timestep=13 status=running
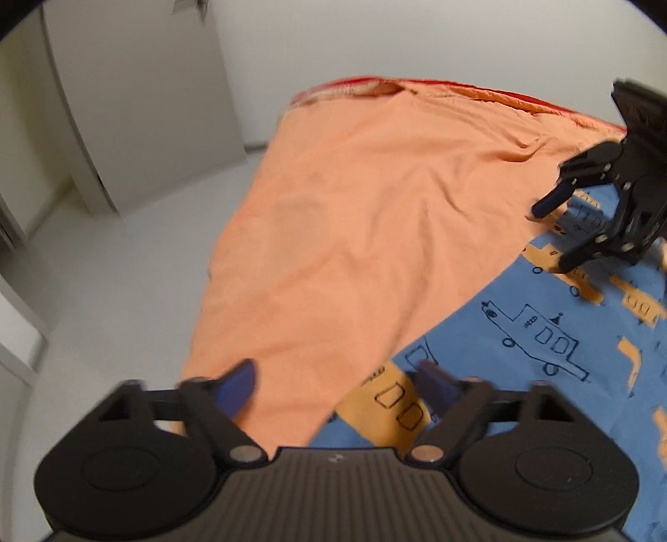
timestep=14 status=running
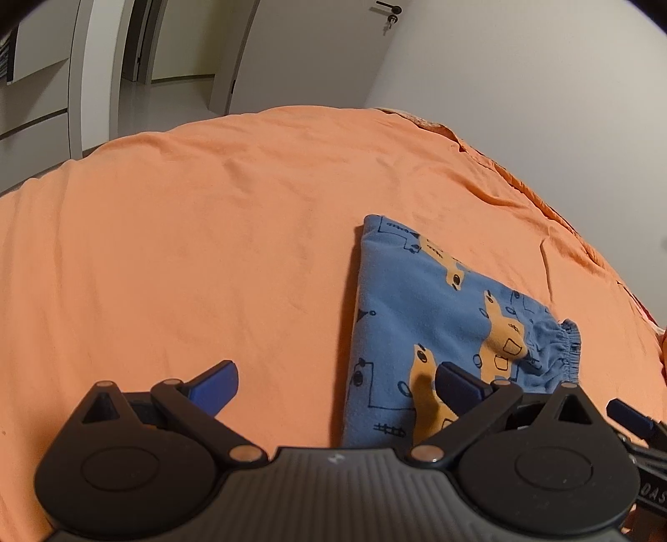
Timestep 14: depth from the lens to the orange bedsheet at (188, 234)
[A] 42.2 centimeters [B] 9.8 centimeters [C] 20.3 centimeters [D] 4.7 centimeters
C
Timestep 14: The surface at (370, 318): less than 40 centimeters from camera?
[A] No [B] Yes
B
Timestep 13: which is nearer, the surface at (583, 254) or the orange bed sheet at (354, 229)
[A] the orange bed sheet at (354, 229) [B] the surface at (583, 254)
B
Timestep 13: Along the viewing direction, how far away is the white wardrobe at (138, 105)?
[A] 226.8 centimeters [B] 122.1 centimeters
B
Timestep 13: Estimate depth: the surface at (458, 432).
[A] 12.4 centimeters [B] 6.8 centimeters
B
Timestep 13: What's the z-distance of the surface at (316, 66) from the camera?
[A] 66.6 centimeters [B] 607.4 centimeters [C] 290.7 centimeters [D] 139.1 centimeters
D
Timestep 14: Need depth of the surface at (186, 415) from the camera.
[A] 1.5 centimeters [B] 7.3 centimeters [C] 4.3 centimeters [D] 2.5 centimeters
B
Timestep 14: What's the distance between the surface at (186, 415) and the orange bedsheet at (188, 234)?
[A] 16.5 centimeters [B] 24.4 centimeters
A
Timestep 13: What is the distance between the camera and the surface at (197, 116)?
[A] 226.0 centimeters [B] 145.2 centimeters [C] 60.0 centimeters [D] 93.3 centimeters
B
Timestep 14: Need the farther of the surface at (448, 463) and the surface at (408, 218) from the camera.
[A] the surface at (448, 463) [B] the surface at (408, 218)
B
